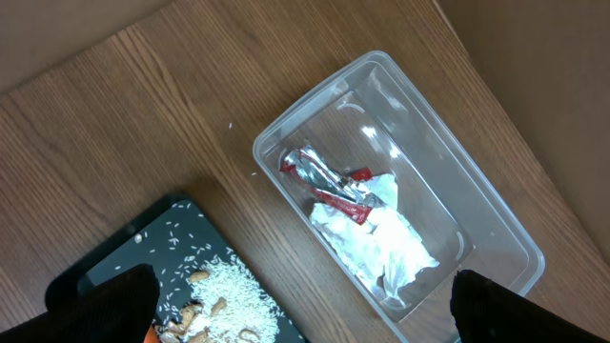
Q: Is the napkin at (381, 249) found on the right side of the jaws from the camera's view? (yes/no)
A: Yes.
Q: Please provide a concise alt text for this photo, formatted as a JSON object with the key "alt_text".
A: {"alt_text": "Overhead view of a wooden surface with a clear plastic container holding crumpled white material and a shiny wrapper, beside a black tray of white grains and tan pieces."}
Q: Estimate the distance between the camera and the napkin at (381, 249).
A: 404 mm.
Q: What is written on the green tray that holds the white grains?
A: The tray is black, not green.
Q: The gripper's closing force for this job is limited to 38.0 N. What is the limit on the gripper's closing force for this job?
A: 38.0 N
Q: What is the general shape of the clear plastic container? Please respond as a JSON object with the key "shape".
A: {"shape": "rectangular with rounded corners"}
